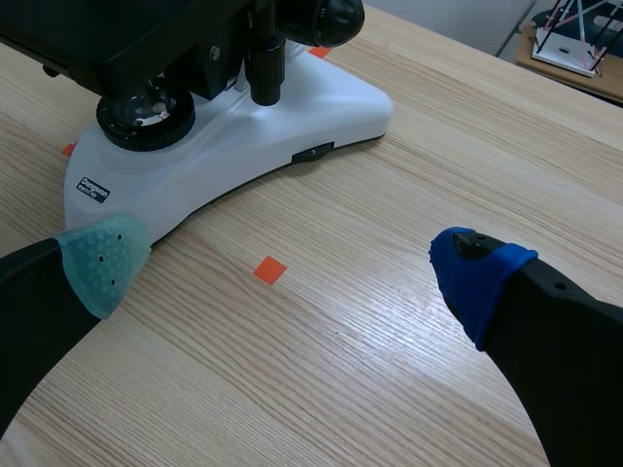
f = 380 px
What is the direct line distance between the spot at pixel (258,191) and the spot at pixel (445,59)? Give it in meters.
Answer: Best guess: 0.294 m.
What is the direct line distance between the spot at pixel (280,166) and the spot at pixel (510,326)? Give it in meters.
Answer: Best guess: 0.265 m.
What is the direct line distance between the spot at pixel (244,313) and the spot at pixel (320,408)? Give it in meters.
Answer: Best guess: 0.085 m.
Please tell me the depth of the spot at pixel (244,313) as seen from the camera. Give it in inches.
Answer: Approximately 11.1 in.
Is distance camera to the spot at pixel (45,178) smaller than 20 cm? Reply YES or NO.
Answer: NO
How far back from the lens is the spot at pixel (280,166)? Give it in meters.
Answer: The camera is 0.328 m from the spot at pixel (280,166).
